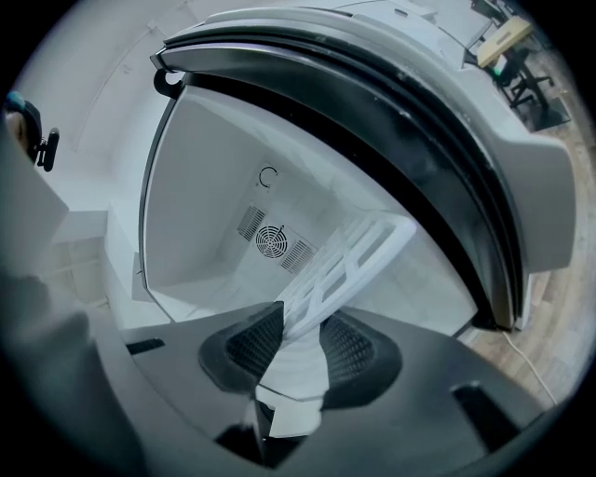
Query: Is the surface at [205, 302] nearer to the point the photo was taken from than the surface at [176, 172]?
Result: no
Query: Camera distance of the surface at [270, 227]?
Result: 0.32 meters
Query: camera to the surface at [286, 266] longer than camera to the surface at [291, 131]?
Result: yes
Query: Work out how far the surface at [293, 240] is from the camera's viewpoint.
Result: 0.32 meters
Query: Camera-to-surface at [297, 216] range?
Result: 0.30 meters
